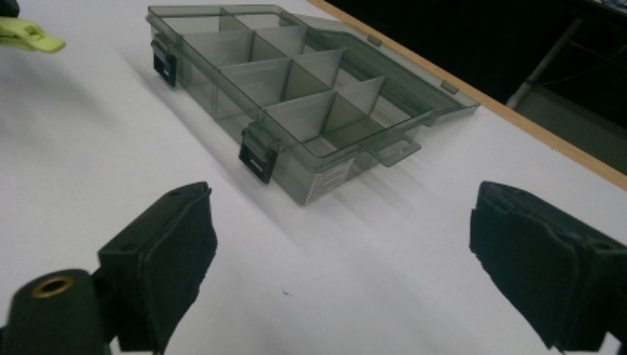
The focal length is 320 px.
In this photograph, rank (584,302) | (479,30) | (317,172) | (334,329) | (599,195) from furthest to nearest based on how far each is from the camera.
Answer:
(479,30) > (599,195) > (317,172) > (334,329) > (584,302)

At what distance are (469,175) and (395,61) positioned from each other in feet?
0.641

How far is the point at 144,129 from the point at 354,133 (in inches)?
5.53

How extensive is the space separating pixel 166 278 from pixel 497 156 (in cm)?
31.9

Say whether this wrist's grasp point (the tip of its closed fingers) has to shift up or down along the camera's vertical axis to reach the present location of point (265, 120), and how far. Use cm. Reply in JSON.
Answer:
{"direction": "up", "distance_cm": 3.9}

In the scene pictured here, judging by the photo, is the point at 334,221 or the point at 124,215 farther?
the point at 334,221

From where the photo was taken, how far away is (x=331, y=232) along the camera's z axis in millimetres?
189

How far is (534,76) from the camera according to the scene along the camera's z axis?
1.400 m

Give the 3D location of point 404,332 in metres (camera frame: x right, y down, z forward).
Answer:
(0.045, 0.076, 0.157)

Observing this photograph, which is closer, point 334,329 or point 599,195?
point 334,329

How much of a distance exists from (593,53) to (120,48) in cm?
172.8

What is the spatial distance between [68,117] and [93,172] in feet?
0.174

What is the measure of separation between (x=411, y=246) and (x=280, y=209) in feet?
0.276

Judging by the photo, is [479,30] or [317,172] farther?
[479,30]

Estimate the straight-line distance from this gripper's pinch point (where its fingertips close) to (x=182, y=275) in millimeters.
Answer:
57

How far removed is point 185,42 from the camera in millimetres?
217

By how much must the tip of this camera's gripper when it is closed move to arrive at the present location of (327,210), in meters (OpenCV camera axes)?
(0.000, 0.014, 0.089)

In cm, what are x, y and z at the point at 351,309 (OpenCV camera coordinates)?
(1.9, 6.5, 15.8)

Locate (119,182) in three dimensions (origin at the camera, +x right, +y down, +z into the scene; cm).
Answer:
(-10.7, 0.3, 17.6)

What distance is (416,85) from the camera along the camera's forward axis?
1.223 ft

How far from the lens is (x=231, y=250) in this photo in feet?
0.540

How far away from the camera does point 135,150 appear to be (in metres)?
0.196

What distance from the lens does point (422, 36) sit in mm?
1656

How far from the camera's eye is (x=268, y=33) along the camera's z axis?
278 mm

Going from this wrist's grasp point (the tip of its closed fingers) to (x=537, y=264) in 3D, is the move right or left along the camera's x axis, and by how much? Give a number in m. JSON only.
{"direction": "right", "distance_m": 0.039}

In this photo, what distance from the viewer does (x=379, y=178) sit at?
0.237 metres

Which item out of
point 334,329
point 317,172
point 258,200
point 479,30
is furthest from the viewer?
point 479,30
